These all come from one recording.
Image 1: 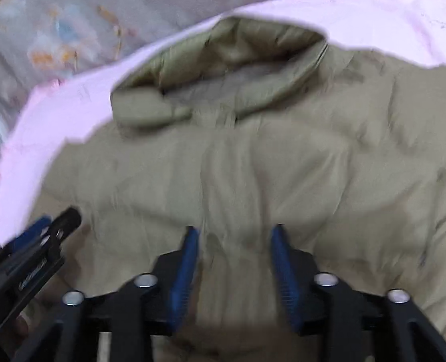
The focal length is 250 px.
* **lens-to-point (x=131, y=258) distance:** 7 in
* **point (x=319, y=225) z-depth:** 5 in
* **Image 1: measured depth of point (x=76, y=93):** 20 in
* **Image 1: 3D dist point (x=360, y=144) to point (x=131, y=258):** 7 in
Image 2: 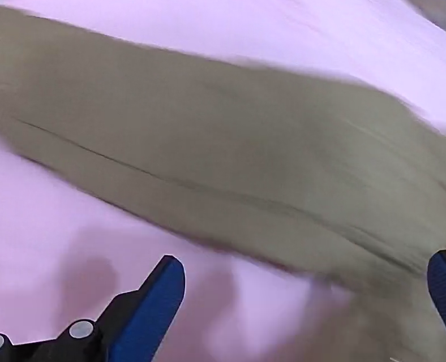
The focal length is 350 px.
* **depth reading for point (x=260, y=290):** 7 in
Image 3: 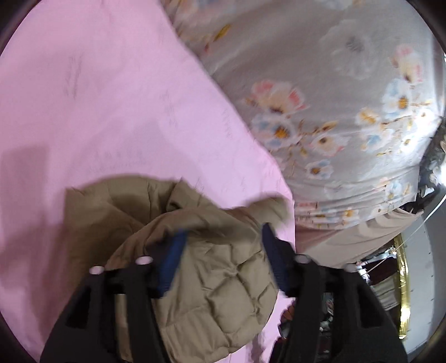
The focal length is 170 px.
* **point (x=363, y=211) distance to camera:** 34 in
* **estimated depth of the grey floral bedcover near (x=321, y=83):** 17 in
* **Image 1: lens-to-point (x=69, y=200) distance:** 10 in
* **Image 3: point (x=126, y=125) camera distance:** 9 in
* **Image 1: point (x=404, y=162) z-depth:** 5 in
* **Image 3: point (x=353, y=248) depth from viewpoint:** 41 in
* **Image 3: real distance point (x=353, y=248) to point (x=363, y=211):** 16 in
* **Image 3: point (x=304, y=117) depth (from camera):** 23 in
